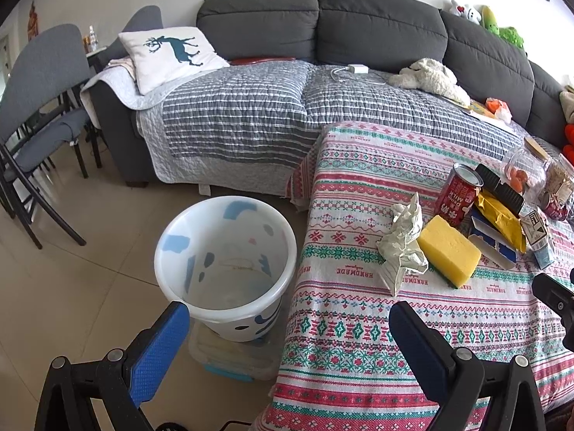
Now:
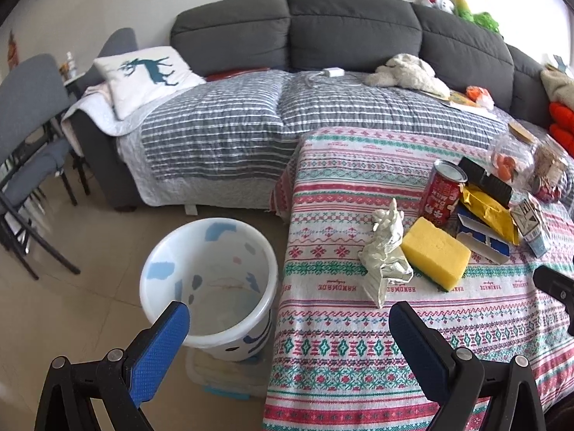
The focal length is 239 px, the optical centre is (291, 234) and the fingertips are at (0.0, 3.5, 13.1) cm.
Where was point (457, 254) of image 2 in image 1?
[468, 254]
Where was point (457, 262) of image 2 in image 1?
[469, 261]
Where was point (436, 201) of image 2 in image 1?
[452, 202]
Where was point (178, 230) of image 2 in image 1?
[196, 205]
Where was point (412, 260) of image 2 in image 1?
[427, 254]
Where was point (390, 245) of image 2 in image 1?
[410, 236]
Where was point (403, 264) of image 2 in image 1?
[419, 256]
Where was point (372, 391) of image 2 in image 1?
[383, 376]
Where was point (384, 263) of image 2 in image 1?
[403, 253]
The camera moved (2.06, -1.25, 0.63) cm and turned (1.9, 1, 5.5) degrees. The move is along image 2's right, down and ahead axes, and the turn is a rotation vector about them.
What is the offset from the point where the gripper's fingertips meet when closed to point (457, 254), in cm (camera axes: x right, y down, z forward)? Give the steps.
In image 1: (468, 254)
Lens distortion: too large to triangulate
Depth by eye ≈ 22.7 cm
Right of the camera ≈ 19.2 cm
Down from the camera ≈ 2.4 cm
From the fingertips = (right, down, depth) − fingertips = (19.2, 2.4, 22.7) − (0.0, 3.5, 13.1) = (19.2, -1.1, 9.6) cm
Would closing now pinch that exact spot? no
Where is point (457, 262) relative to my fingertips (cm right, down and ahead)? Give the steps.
In image 1: (469, 261)
Lens distortion: too large to triangulate
Depth by eye ≈ 22.0 cm
Right of the camera ≈ 18.8 cm
Down from the camera ≈ 3.1 cm
From the fingertips = (right, down, depth) − fingertips = (18.8, 3.1, 22.0) − (0.0, 3.5, 13.1) = (18.8, -0.4, 8.9) cm
Would closing now pinch that exact spot? no
